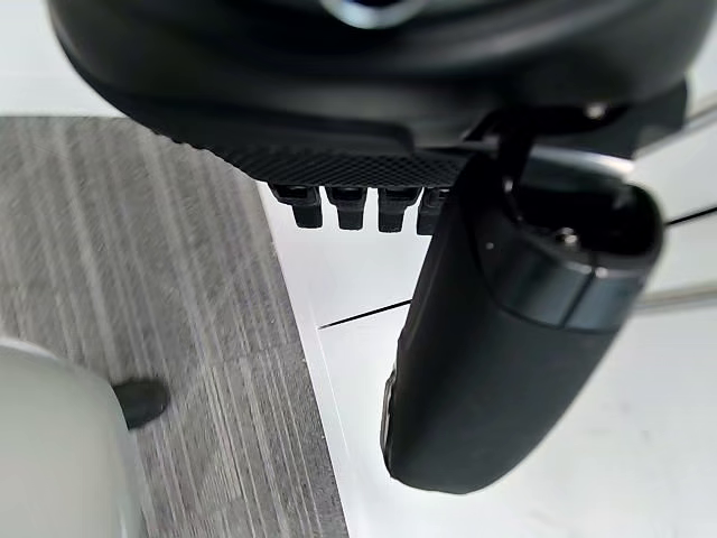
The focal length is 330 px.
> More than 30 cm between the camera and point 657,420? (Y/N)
N
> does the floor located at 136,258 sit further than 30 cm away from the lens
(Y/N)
Y
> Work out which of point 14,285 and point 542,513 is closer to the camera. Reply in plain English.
Depth-wise, of point 14,285 and point 542,513, the nearer is point 542,513.
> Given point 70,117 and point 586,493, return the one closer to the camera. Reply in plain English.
Between point 70,117 and point 586,493, the one that comes first in depth is point 586,493.
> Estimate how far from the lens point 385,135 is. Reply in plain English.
The camera sees point 385,135 at a depth of 4.9 cm.
